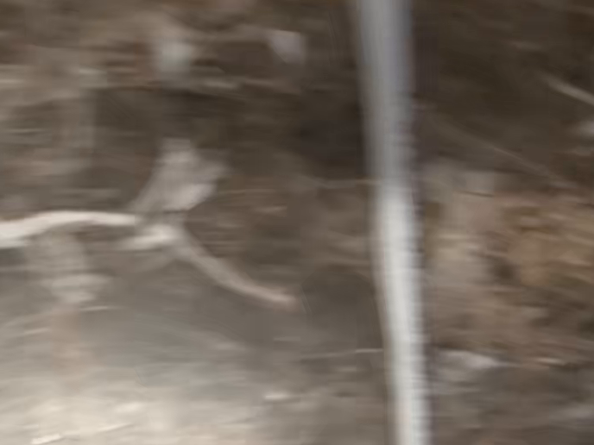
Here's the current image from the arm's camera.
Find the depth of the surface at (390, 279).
17.9 cm.
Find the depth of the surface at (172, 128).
16.1 cm.
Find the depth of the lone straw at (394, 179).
17.3 cm.
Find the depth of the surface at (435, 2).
16.5 cm.
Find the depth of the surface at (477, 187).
17.6 cm.
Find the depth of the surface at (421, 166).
17.3 cm.
